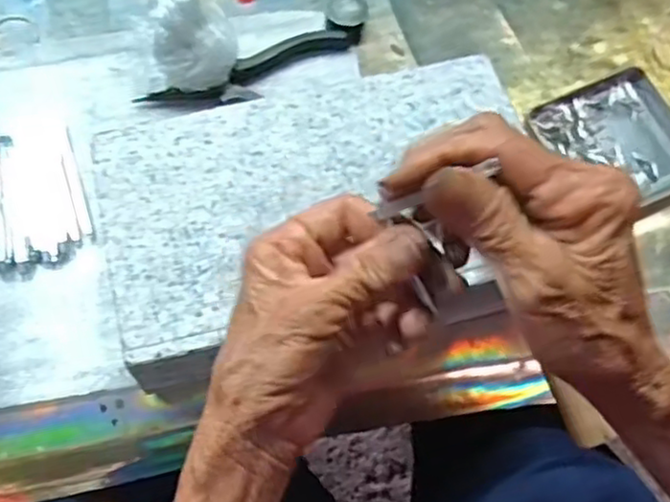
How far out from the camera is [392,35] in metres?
0.525

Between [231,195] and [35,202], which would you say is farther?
[35,202]

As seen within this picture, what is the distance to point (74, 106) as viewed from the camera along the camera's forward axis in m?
0.479

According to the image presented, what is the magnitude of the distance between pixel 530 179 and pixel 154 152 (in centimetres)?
22.5

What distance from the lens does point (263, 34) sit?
0.517 metres

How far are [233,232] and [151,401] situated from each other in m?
0.124

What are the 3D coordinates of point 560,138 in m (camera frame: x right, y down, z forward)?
(0.158, -0.079, 0.496)

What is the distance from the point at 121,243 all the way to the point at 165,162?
0.179 ft

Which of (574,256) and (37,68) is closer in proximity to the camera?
(574,256)

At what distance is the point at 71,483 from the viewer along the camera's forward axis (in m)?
0.418

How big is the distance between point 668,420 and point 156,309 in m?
0.237

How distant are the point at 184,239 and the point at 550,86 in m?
0.307

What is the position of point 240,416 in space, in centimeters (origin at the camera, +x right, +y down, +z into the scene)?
(-3.6, 6.3, 25.2)

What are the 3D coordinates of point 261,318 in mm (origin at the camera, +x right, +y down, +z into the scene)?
(-28, 26, 258)

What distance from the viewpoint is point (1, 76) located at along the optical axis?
0.489 m

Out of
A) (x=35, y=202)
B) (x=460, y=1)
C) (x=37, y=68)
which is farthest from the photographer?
(x=460, y=1)

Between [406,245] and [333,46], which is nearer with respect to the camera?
[406,245]

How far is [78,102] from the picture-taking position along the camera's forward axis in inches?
18.92

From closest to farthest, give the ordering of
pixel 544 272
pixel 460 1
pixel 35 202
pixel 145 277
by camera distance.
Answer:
pixel 544 272, pixel 145 277, pixel 35 202, pixel 460 1

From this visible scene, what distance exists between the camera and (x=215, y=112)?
39.7cm

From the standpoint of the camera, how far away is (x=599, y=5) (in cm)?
55.2

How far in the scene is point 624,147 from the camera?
49.9 cm

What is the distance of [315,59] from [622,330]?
0.340 meters
